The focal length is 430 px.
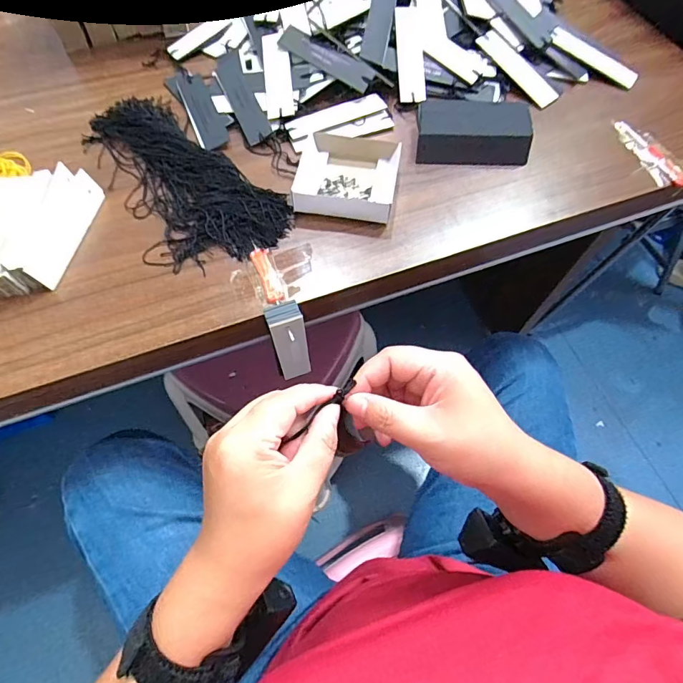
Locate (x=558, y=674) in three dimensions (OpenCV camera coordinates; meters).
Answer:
(0.097, 0.149, 0.192)

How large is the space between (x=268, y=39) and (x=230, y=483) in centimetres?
55.4

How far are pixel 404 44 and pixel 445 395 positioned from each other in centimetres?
50.1

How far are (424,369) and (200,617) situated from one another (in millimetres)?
185

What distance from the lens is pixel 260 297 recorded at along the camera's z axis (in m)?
0.417

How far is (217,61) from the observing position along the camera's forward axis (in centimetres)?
57.0

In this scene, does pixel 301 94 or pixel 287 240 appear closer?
pixel 287 240

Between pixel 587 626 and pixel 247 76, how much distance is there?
615mm

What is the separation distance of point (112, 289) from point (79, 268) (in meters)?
0.045

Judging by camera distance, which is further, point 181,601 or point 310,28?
point 310,28

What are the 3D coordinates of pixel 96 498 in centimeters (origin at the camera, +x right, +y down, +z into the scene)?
(-25.5, 16.3, 44.7)

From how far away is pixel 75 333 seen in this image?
0.399 metres

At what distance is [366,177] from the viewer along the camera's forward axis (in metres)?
0.487

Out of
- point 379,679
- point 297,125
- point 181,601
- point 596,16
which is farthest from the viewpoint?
point 596,16

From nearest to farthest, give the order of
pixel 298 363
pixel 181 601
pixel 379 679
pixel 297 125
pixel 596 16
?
pixel 379 679 < pixel 181 601 < pixel 298 363 < pixel 297 125 < pixel 596 16

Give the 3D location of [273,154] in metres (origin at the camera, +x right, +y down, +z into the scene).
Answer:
(-0.080, -0.219, 0.505)

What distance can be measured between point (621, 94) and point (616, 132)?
72 millimetres

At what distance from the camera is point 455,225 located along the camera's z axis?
46.0 centimetres

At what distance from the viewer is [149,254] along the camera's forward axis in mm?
440

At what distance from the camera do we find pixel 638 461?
44.03 inches

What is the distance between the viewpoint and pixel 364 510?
1044 mm

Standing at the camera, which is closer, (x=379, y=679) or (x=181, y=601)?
(x=379, y=679)

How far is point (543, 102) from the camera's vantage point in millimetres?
540
